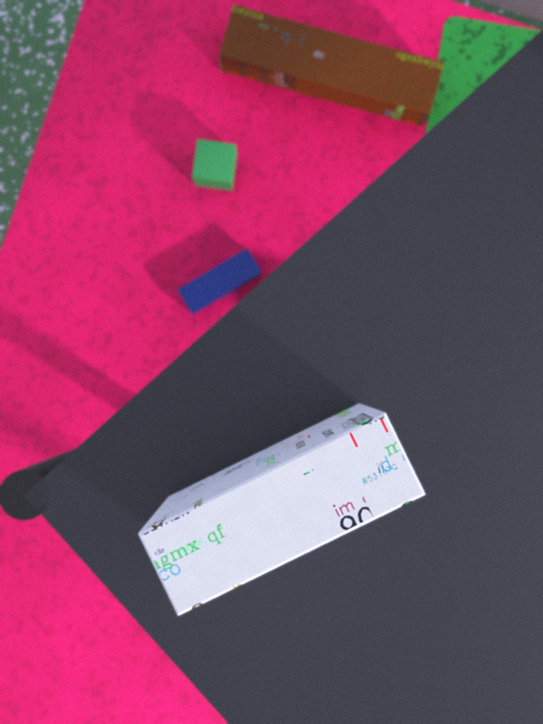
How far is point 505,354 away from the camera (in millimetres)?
316

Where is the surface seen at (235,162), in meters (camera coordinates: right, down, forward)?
(-0.032, -0.179, 0.718)

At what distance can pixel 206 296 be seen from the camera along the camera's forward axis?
0.703 m

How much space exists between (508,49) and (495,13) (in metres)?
0.723

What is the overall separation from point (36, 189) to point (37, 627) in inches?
15.56

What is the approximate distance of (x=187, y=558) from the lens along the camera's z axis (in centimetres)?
24.1

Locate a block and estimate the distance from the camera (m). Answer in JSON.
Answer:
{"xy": [214, 165], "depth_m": 0.690}

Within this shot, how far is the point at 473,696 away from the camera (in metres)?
0.314

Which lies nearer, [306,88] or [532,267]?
[532,267]

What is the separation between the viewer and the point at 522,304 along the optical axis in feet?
1.036

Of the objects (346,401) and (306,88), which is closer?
(346,401)

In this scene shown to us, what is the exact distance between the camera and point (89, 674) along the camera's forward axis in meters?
0.718

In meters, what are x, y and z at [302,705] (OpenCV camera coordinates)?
(0.012, 0.135, 0.314)

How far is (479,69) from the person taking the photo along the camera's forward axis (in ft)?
2.377

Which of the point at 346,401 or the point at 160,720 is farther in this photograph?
the point at 160,720

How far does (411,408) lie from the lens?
1.034 feet

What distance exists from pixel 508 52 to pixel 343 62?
0.159 meters

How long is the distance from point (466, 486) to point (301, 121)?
19.36 inches
